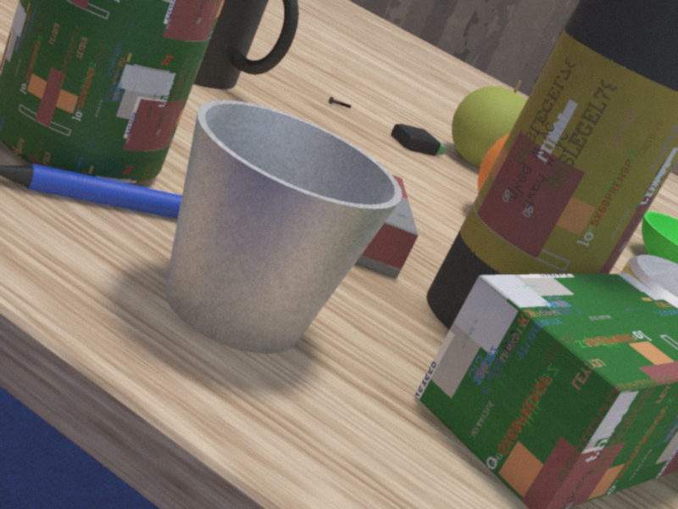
The distance from the camera to the plug located at (417,140) is seven hundred thirty millimetres.
The surface at (472,231) appears at a camera distance of four hundred seventy millimetres.
The marker located at (93,189) lies at roughly four hundred twenty-nine millimetres from the camera.
